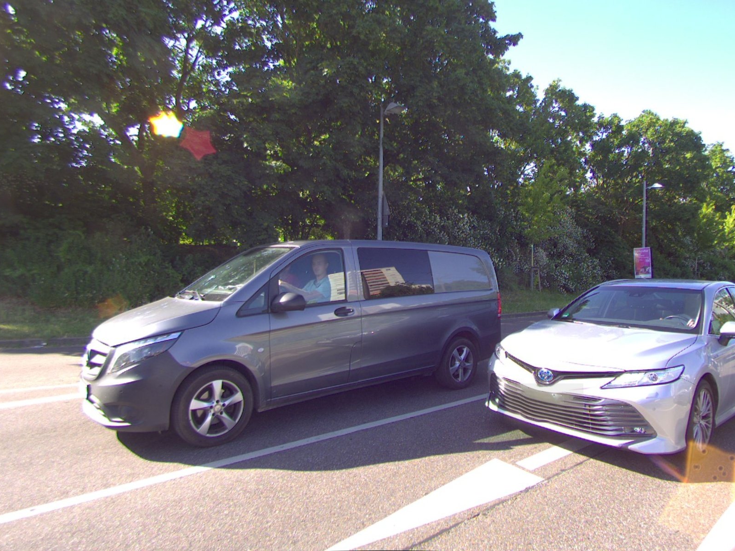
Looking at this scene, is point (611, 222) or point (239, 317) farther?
point (611, 222)

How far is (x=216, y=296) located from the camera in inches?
169

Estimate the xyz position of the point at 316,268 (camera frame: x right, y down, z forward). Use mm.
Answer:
(-568, -70, 5181)

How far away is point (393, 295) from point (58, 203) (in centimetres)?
1428

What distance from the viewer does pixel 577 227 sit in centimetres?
2724

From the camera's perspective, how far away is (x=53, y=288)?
38.4 ft

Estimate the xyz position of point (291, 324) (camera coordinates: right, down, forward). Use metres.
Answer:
(-0.73, 0.46, 4.47)

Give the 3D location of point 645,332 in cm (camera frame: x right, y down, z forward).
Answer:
(252, 50, 403)

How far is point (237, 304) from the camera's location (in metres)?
4.27

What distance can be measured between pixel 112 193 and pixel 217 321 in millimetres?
13209

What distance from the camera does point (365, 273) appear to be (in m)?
5.05

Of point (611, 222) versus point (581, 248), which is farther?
point (611, 222)

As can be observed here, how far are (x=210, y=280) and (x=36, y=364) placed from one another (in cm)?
414

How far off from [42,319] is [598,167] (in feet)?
92.7

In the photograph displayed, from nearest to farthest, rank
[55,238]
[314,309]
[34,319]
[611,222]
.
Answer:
[314,309]
[34,319]
[55,238]
[611,222]

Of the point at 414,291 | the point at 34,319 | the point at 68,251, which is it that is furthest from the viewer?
the point at 68,251

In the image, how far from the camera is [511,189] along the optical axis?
28282 millimetres

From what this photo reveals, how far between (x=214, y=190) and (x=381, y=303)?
8.36 m

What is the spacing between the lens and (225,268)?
5.62m

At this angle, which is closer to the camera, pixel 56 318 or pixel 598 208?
pixel 56 318

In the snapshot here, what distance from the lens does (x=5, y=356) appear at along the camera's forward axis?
8.13m

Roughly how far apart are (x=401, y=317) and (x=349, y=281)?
2.64 ft

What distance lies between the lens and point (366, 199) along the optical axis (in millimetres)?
14532
